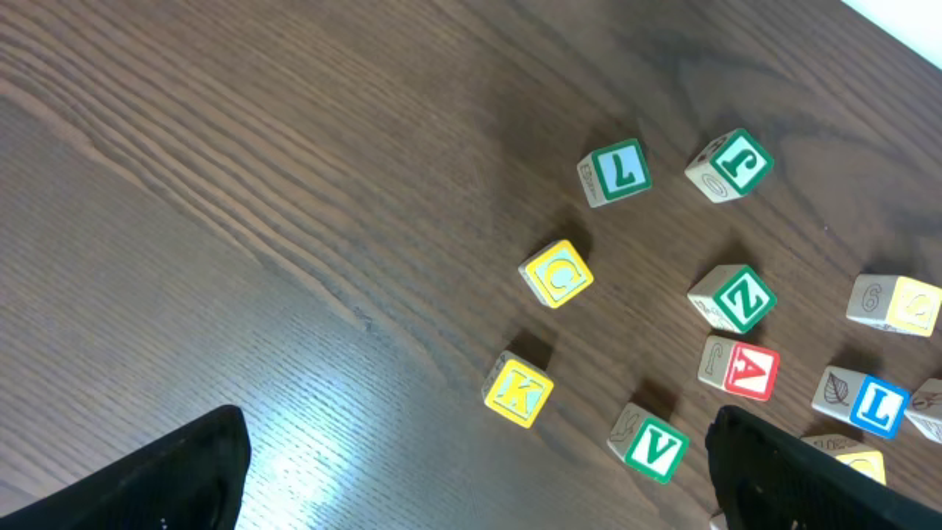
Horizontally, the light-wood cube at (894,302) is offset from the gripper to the right.
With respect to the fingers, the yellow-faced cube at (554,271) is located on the right.
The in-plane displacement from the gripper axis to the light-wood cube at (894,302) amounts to 25.2 cm right and 7.3 cm down.
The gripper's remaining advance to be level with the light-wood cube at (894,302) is 17.6 cm.
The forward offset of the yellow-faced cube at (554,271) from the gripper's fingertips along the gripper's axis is 17.3 cm.
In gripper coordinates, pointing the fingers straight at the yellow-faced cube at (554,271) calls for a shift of 4.5 cm right and 5.1 cm down.
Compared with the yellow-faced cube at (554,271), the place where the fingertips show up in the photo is lower.
